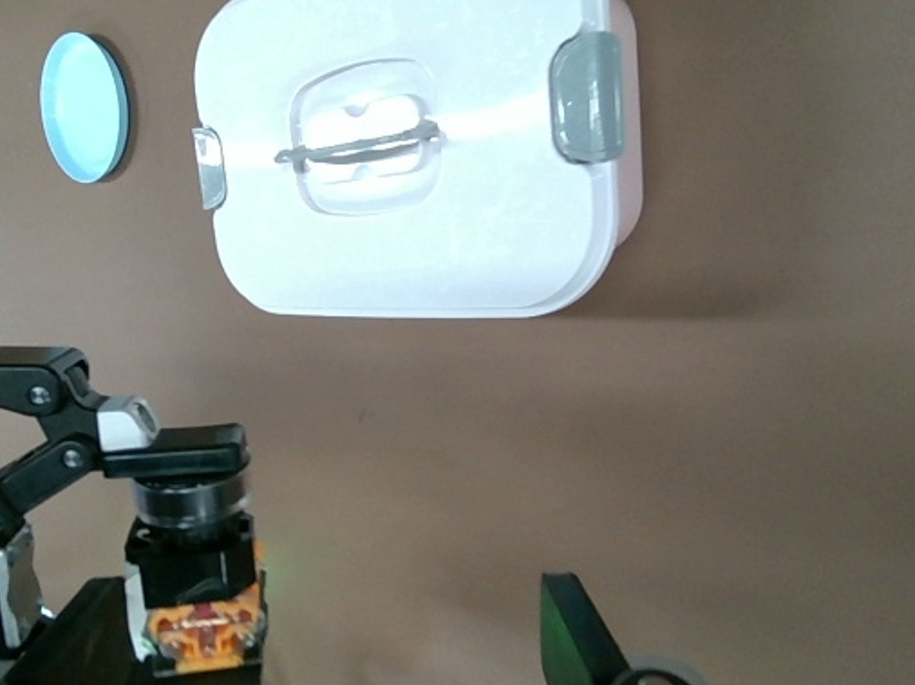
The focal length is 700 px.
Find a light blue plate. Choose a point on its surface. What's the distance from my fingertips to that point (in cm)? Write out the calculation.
Where the fingertips would meet: pixel (334, 588), depth ≈ 16.4 cm
Light blue plate: pixel (84, 91), depth ≈ 89.4 cm
Ahead = object depth - fingertip depth = 89.4 - 16.4 = 73.0 cm
Right of the fingertips ≈ -37.0 cm
Down from the fingertips ≈ -37.1 cm
Total distance = √(ahead² + right² + down²) = √(73.0² + (-37.0)² + (-37.1)²) = 89.9 cm
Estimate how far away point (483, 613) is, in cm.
68.1
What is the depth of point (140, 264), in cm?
91.4
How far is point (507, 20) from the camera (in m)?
0.385
